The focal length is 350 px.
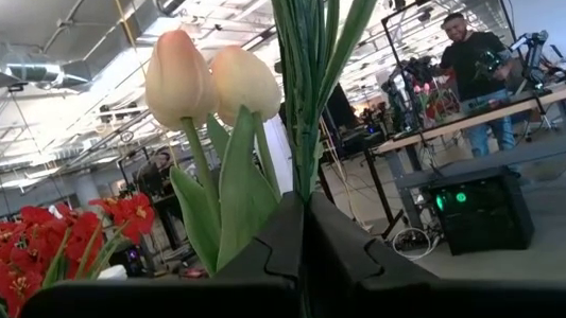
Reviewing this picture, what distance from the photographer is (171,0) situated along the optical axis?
3.110 m

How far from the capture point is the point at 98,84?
398.0 cm

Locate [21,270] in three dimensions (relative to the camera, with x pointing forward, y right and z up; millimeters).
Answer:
(268, -210, -90)

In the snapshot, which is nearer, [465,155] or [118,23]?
[465,155]

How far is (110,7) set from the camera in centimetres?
325.0

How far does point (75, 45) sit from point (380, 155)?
10.941 ft

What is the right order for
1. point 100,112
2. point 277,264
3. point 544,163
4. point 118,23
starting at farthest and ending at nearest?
point 100,112 → point 118,23 → point 544,163 → point 277,264

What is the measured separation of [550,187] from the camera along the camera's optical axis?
8.875 feet

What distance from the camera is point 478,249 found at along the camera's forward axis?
217.9 cm

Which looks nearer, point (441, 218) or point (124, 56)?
point (441, 218)

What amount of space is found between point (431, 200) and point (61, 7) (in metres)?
3.469

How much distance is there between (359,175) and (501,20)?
1883 millimetres

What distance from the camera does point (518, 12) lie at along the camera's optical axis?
146.33 inches

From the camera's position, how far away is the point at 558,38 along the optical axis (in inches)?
147.20

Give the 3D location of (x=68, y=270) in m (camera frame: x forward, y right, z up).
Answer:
(0.297, -0.190, -0.099)

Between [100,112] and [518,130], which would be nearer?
[518,130]

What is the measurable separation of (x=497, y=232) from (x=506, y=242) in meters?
0.068

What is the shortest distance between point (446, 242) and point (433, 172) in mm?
492

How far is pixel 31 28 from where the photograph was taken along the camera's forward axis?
3.021m

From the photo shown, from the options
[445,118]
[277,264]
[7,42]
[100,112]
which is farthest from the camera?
[100,112]

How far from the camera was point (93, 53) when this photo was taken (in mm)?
3815

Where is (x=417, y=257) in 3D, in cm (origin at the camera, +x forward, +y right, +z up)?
(246.1, 95.1, -69.3)

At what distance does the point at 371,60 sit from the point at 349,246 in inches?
163.15
